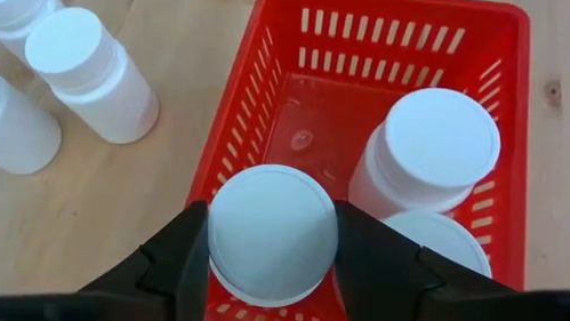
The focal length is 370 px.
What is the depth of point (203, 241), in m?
0.089
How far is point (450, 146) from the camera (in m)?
0.119
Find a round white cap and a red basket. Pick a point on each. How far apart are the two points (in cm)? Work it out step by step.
Round white cap: pixel (273, 227), depth ≈ 9.8 cm
Red basket: pixel (347, 46), depth ≈ 19.3 cm
Offset in the image plane ≈ 9.0 cm
Depth offset = 19.3 − 9.8 = 9.5 cm
Straight-line distance = √(offset in the image plane² + depth offset²) = √(9.0² + 9.5²) = 13.1 cm
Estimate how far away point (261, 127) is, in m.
0.194
